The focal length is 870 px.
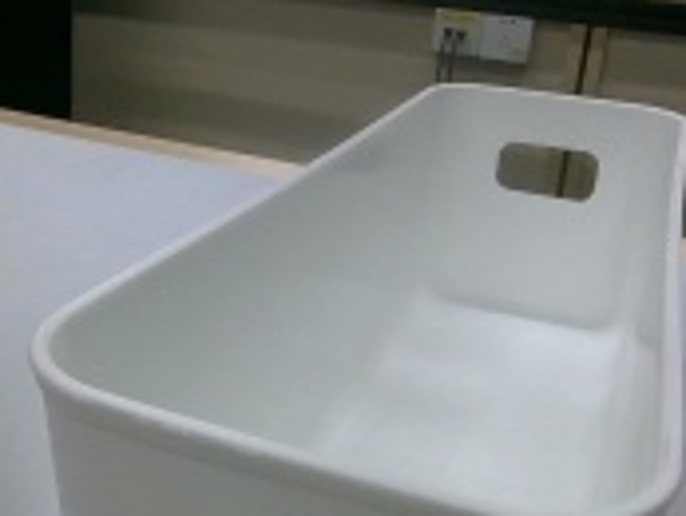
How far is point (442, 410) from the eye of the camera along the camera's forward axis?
30.3 centimetres

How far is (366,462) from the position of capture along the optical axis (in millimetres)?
271

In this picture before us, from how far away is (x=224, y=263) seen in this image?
0.193m

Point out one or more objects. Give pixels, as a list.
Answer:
- white bin [346, 458]

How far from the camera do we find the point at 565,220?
36.4 centimetres

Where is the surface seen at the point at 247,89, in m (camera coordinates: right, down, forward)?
(-0.194, -0.338, 1.743)

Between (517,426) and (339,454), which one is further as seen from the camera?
(517,426)

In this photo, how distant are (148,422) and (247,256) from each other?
0.089 metres

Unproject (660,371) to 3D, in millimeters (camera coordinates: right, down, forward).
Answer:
(54, 19, 149)

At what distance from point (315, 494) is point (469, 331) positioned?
0.253m

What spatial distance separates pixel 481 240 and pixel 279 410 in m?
0.158

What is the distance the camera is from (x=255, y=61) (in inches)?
67.60

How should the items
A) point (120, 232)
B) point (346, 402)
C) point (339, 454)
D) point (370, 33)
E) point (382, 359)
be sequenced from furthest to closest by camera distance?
point (370, 33) → point (120, 232) → point (382, 359) → point (346, 402) → point (339, 454)

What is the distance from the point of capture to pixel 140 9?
69.66 inches

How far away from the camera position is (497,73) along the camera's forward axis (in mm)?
1551

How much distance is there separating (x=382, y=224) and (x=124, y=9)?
162.5 cm

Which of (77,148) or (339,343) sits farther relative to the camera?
(77,148)

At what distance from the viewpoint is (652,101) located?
1.501 m
